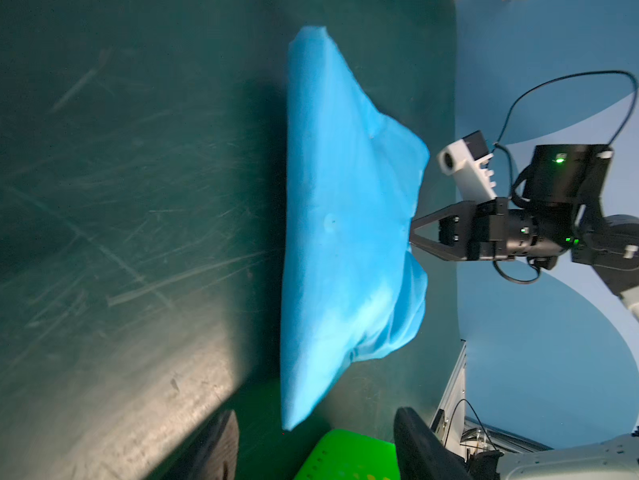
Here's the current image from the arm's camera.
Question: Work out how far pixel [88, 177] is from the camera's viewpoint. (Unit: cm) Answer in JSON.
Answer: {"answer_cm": 11.8}

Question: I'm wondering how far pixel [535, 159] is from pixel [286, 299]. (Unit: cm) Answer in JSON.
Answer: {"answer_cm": 34.1}

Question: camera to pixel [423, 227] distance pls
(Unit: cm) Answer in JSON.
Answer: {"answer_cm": 35.0}

